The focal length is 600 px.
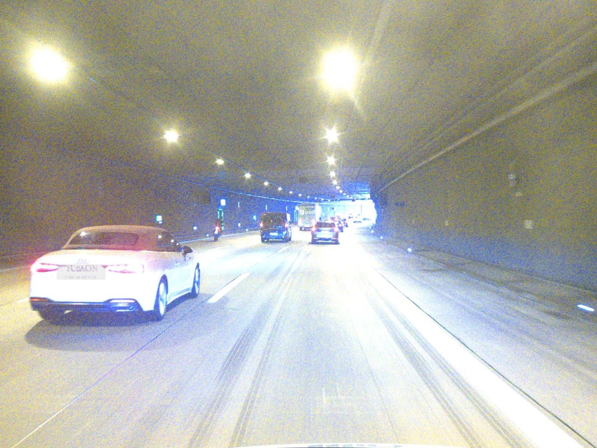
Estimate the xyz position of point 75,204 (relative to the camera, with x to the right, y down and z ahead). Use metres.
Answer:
(-9.88, -0.82, 27.20)

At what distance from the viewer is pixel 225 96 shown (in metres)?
18.3

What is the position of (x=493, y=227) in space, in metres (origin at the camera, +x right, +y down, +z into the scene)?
(5.98, 0.09, 18.28)

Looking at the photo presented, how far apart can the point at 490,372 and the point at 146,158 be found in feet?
101

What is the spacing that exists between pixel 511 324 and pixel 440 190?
17799 mm

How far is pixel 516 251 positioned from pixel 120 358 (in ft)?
39.5

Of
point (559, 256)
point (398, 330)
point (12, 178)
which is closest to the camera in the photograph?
point (398, 330)

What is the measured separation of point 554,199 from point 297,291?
6.13 m

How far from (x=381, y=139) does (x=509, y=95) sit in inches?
560

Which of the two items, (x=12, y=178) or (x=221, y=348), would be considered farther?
(x=12, y=178)

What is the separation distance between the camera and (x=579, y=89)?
470 inches

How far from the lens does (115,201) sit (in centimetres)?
3217

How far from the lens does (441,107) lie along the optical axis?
2069cm

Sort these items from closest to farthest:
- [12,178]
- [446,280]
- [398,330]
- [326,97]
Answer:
[398,330] < [446,280] < [326,97] < [12,178]

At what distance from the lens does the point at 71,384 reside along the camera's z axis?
5.63 metres

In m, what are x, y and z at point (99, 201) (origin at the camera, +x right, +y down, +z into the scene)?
(-9.77, -1.06, 30.10)

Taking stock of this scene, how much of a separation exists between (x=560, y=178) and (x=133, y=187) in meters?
26.8

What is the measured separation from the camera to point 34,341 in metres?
7.68

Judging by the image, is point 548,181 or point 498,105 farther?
point 498,105

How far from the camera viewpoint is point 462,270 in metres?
18.2

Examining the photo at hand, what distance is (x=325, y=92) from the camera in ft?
58.8

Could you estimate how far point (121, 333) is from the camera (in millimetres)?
8166

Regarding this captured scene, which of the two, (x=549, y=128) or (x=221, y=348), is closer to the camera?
(x=221, y=348)
